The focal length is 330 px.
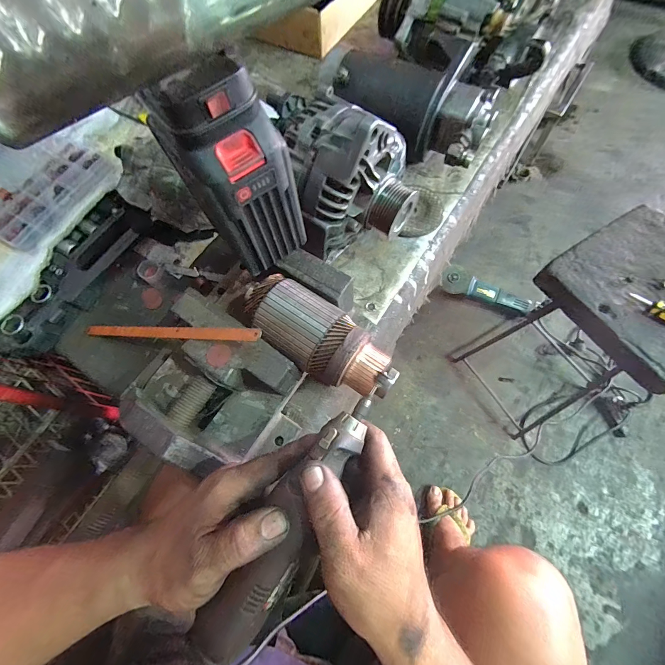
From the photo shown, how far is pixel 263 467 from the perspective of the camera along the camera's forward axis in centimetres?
25.2

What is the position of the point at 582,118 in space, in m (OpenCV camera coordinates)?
(1.029, -0.884, 1.343)

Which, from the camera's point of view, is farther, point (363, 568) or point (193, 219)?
point (193, 219)

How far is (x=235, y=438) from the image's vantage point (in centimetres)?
34.9

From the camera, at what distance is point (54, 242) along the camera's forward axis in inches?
17.40

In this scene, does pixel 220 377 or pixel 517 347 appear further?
pixel 517 347

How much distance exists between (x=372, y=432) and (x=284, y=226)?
20.3cm

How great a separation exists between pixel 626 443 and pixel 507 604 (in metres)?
0.872

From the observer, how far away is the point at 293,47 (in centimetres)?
63.9

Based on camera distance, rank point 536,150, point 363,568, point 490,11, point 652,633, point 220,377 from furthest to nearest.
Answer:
point 536,150 > point 652,633 > point 490,11 > point 220,377 > point 363,568

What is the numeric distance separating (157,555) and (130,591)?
0.125 feet

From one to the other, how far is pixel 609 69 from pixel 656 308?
161.1 cm

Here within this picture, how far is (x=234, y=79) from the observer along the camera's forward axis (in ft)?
0.672

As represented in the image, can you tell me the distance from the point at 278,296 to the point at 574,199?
54.50 inches

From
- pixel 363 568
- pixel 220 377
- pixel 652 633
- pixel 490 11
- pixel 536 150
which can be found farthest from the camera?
pixel 536 150

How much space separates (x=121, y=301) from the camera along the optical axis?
0.459 m

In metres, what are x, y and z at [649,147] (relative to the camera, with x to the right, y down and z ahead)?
(1.237, -0.719, 1.270)

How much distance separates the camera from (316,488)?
216 millimetres

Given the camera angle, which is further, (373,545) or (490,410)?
(490,410)

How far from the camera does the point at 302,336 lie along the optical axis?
31.1 cm

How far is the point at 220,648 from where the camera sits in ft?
0.723

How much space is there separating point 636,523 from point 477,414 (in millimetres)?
450

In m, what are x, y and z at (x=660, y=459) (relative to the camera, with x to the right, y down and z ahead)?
(0.882, 0.341, 0.876)
